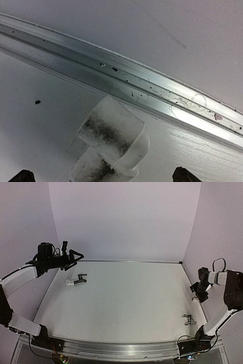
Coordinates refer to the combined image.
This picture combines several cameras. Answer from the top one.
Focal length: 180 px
Image-frame vertical shift to point the gripper at the smudged white cylinder at pixel x=112, y=145 = Up
Image-frame vertical shift to point the gripper at the aluminium rail at pixel x=149, y=90 = Up
the aluminium rail at pixel x=149, y=90 along-axis offset from the fingertips = 56 mm
the smudged white cylinder at pixel x=112, y=145 axial distance ahead of gripper = 14 mm
